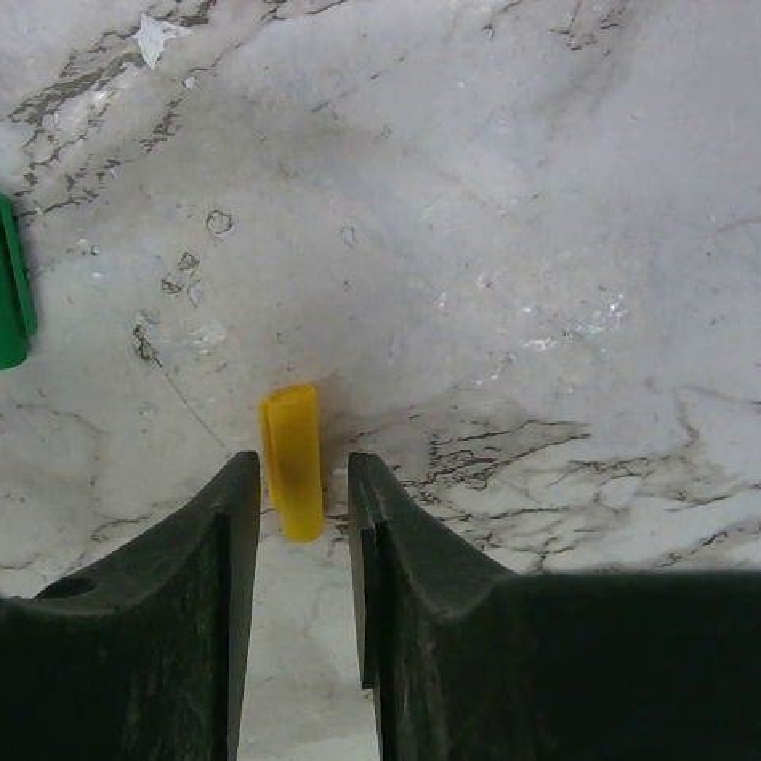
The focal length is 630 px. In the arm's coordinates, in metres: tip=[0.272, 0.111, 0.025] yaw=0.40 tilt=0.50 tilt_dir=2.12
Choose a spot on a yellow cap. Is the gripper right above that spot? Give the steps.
Yellow cap: at (289, 412)
Spot straight below the gripper: (306, 455)
Error right in the image ≈ -0.003 m
Error up in the image ≈ 0.012 m
Image right, in the arm's axes = (cos(yaw), sin(yaw)) = (cos(0.40), sin(0.40)) = (0.921, 0.389)
Image up, in the arm's axes = (-sin(yaw), cos(yaw)) = (-0.389, 0.921)
Move = error right × image right + error up × image up = -0.003 × (0.921, 0.389) + 0.012 × (-0.389, 0.921) = (-0.007, 0.010) m
New position = tip + move = (0.272, 0.111) + (-0.007, 0.010) = (0.265, 0.121) m
Distance to move = √((-0.007)² + 0.010²) = 0.012 m
Lined up (within 0.02 m)? 0.012 < 0.02, so yes
